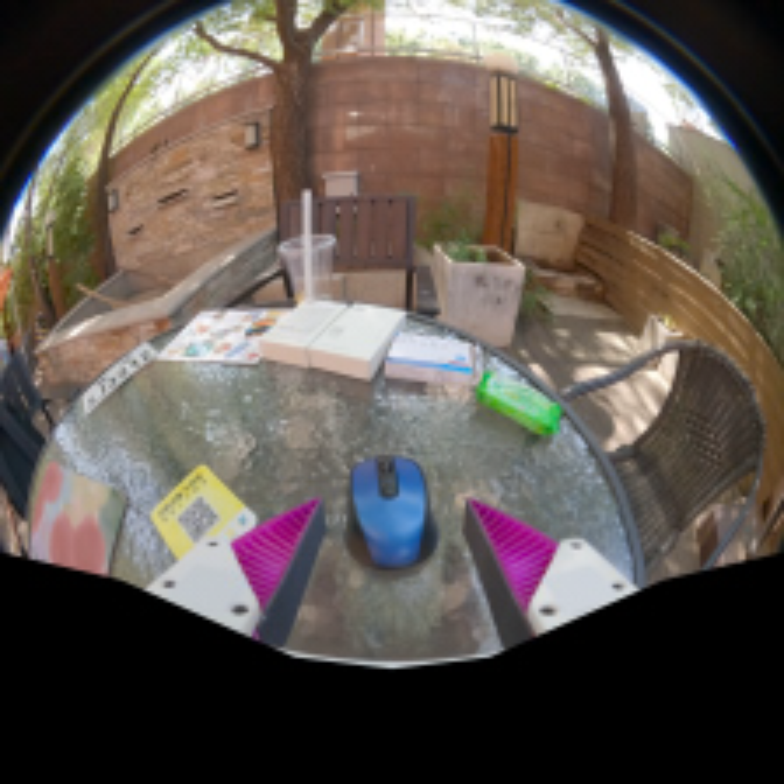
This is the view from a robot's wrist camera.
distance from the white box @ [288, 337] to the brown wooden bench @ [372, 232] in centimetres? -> Approximately 76.8cm
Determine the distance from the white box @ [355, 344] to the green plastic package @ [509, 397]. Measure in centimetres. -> Approximately 17.5cm
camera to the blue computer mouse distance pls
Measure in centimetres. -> Approximately 18.2cm
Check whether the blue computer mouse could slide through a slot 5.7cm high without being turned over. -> Yes
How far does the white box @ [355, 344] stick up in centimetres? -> Approximately 2.6cm
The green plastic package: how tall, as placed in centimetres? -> Approximately 1.9cm
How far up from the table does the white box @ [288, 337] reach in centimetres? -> Approximately 2.9cm
